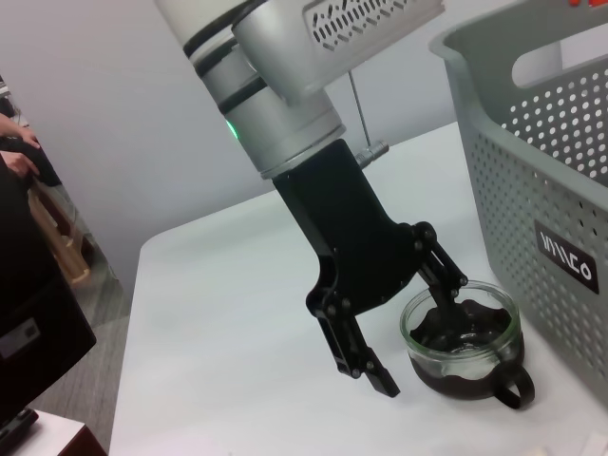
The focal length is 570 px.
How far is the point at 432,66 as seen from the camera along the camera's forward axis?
764mm

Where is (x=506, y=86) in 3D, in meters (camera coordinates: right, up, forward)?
(0.150, 0.110, 0.443)

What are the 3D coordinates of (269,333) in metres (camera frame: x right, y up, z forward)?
(-0.035, -0.089, 0.500)

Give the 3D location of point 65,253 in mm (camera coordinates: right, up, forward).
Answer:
(-1018, -90, 2411)

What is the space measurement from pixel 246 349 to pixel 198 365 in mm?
45

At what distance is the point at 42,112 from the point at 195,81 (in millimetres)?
190

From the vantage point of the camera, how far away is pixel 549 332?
0.371 m

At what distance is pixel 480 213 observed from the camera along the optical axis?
0.431 meters

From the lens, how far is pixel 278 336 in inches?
19.37

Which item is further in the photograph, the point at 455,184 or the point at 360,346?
the point at 455,184

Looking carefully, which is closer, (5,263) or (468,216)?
(468,216)

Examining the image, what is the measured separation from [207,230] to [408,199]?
25.6 centimetres

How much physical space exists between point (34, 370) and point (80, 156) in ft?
0.926

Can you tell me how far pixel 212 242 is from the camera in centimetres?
68.7

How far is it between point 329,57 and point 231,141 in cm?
50.9

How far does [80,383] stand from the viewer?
1.869 metres

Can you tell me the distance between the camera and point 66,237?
255.4cm

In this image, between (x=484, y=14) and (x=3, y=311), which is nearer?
(x=484, y=14)

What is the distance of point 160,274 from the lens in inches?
26.17

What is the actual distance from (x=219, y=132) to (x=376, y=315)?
386 mm

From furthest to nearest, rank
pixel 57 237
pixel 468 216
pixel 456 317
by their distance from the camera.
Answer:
pixel 57 237
pixel 468 216
pixel 456 317

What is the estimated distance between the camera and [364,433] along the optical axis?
0.377m

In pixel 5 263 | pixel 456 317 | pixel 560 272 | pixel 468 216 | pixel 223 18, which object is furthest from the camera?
pixel 5 263
